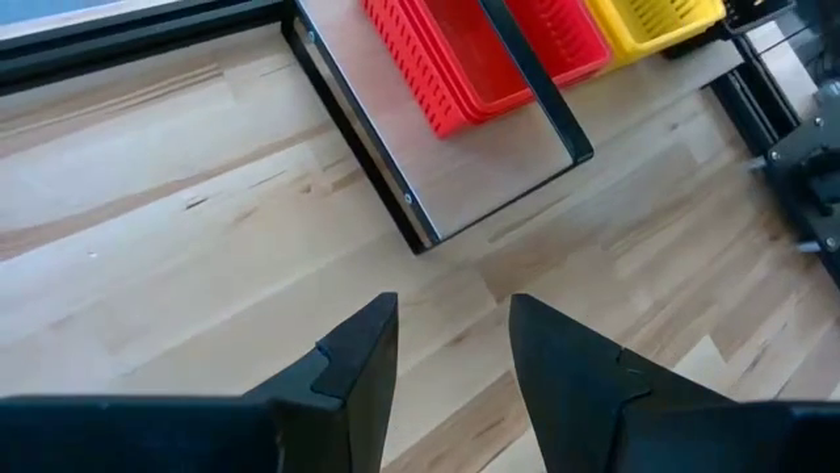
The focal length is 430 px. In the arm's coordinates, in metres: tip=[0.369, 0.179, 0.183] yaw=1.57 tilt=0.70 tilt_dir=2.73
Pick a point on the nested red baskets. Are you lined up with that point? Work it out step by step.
Nested red baskets: pixel (478, 59)
Going straight down, the gripper lands at: (346, 345)
Offset right in the picture ≈ 0.060 m
Offset up in the picture ≈ 0.171 m
Picture right, in the arm's axes = (cos(yaw), sin(yaw)) = (cos(1.57), sin(1.57)) = (0.001, 1.000)
Picture up, in the arm's axes = (-sin(yaw), cos(yaw)) = (-1.000, 0.001)
Move = offset right * picture right + offset up * picture up = 0.060 * (0.001, 1.000) + 0.171 * (-1.000, 0.001) = (-0.171, 0.060) m
Goal = tip + move = (0.369, 0.179) + (-0.171, 0.060) = (0.198, 0.239) m
Distance to move = sqrt((-0.171)^2 + 0.060^2) = 0.181 m
Lined up (within 0.02 m)? 0.181 >= 0.02, so no
